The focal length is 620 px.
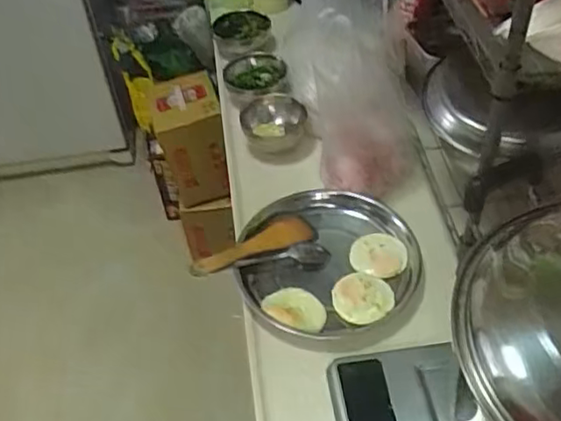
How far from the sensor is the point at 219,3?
58.51 inches

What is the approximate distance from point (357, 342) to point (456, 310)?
25.1 centimetres

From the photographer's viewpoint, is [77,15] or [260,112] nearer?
[260,112]

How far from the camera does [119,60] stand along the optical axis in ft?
6.461

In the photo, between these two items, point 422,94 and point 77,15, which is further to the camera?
point 77,15

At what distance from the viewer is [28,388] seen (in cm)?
183.4

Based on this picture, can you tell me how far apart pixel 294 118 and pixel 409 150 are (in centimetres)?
20.3

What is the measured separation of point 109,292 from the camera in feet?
6.514

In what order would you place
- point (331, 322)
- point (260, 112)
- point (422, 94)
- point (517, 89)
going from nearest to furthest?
1. point (517, 89)
2. point (331, 322)
3. point (422, 94)
4. point (260, 112)

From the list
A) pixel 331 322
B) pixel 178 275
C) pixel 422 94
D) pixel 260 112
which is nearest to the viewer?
pixel 331 322

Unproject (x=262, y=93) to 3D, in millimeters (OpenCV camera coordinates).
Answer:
(-30, -196, 1031)

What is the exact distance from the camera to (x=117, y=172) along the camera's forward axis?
2.225 meters

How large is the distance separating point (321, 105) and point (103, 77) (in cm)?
136.2

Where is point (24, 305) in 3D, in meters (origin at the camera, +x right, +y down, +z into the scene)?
(-0.836, 0.311, 2.007)

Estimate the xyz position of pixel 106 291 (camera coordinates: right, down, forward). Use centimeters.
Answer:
(-56.5, 26.3, 199.5)

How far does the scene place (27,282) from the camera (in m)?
2.068

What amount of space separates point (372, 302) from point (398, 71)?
0.332 m

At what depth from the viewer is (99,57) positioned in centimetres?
208.0

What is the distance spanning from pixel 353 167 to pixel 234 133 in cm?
27.2

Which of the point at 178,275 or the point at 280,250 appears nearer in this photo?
the point at 280,250

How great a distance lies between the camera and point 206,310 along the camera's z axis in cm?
178.2

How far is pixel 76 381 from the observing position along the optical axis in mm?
1804

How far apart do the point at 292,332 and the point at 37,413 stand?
1.323 m
